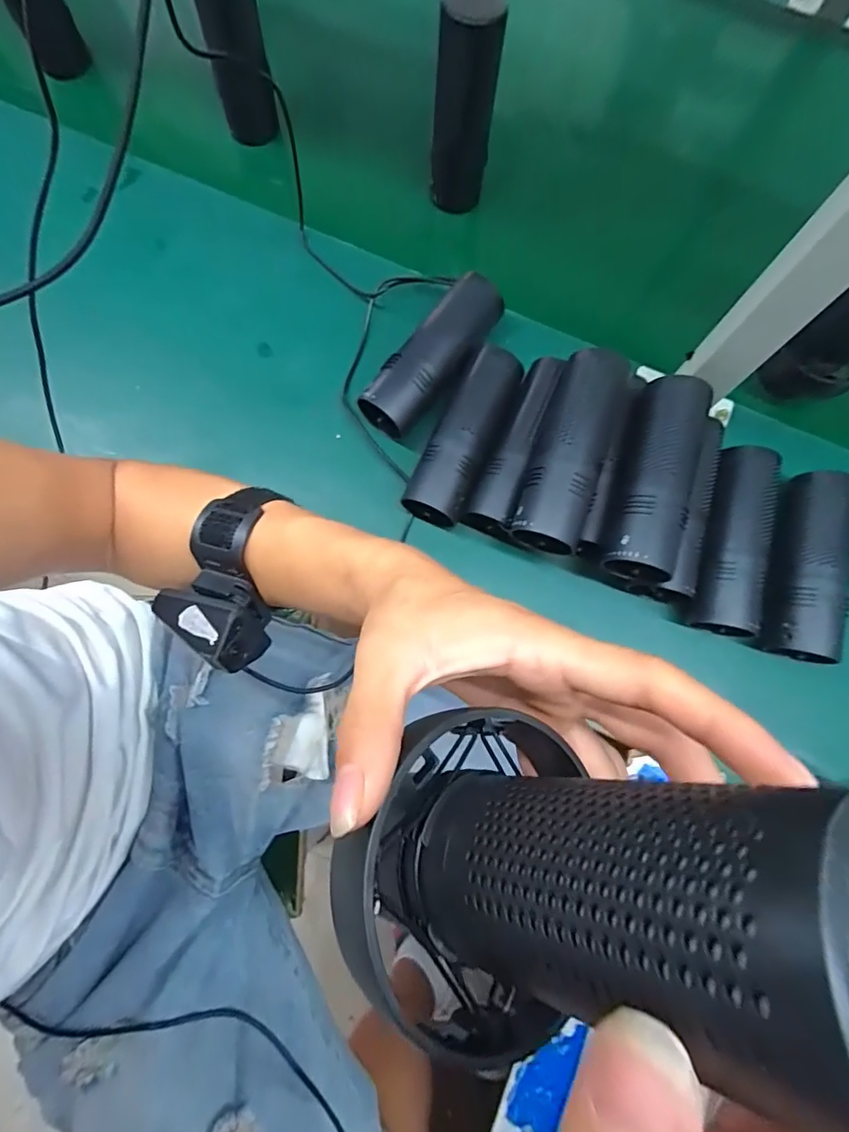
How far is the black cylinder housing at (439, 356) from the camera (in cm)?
49.3
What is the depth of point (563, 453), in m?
0.40
